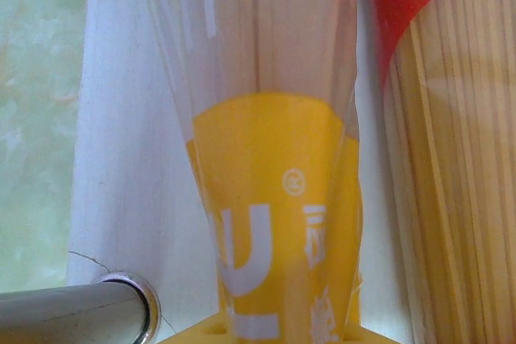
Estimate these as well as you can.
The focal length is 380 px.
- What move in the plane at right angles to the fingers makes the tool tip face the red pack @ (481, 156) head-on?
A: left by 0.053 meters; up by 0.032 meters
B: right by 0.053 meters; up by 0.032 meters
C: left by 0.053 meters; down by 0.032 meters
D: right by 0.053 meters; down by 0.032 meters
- B
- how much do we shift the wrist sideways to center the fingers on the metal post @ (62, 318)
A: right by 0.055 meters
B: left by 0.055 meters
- B
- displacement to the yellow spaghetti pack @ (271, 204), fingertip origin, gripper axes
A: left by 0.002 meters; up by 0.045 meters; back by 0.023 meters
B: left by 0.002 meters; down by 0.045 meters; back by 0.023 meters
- A
